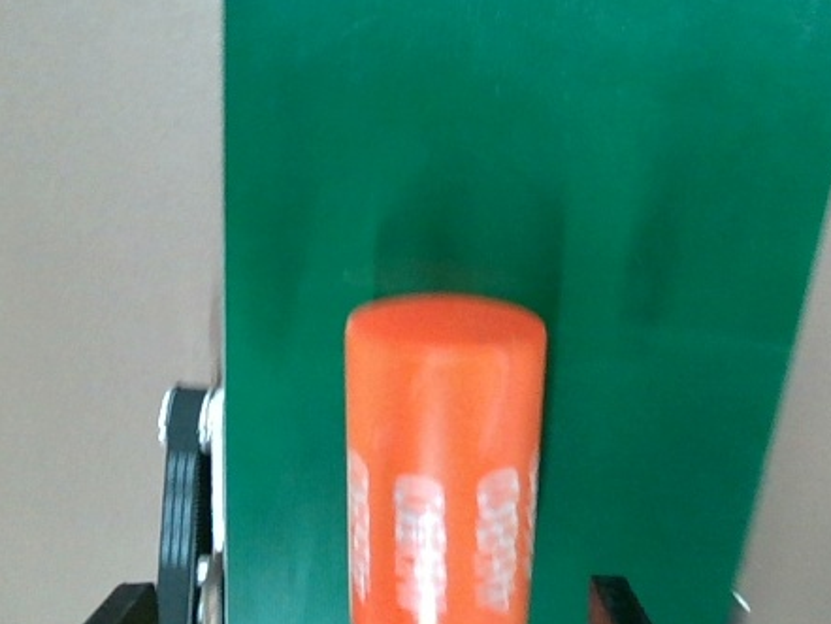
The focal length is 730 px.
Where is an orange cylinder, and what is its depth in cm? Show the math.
Location: (443, 481)
Endpoints: (347, 489), (537, 489)
Size in pixels = 537 - 347 = 190 px
Physical size ≈ 4.5 cm
Distance = focal length · physical size / size in pixels = 730 · 4.5 / 190 = 17.3 cm
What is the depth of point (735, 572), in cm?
20.9
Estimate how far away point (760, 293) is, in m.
0.184
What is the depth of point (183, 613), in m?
0.232
